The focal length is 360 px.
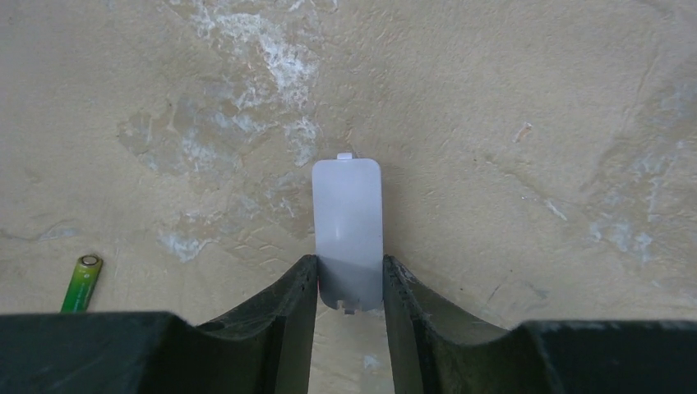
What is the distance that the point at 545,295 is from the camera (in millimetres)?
160

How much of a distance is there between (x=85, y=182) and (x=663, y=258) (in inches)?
10.70

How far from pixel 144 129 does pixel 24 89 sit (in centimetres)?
6.5

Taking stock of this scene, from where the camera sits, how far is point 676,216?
0.15 meters

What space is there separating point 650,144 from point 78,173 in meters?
0.26

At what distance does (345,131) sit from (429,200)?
0.157 feet

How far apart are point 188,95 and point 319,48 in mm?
64

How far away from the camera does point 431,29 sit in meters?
0.14

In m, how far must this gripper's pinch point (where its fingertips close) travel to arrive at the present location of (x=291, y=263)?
0.04

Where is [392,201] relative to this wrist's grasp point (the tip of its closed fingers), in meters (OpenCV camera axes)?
(0.019, -0.026, 0.012)

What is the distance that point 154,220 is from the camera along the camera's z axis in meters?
0.18

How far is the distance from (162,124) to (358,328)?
13.6 cm

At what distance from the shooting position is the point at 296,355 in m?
0.09

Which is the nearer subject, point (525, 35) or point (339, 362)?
point (525, 35)

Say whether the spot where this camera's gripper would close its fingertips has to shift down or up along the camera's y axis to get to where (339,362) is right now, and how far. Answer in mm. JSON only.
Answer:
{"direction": "down", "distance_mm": 55}

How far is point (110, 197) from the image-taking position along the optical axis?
178 mm

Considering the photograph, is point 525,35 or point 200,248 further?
point 200,248

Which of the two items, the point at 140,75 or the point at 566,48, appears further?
the point at 140,75

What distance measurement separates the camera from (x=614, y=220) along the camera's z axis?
0.492 feet

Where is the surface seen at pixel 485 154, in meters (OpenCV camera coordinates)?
(0.055, -0.020, 0.152)

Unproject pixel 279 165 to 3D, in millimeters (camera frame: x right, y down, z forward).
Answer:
(-35, -17, 164)

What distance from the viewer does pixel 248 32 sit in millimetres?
154

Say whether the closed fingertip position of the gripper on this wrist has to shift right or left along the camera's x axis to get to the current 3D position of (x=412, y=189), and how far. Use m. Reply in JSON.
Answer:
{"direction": "right", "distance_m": 0.027}

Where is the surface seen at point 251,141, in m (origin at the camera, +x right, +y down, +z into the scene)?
(-0.048, -0.028, 0.163)

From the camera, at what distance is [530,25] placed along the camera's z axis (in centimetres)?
14.0
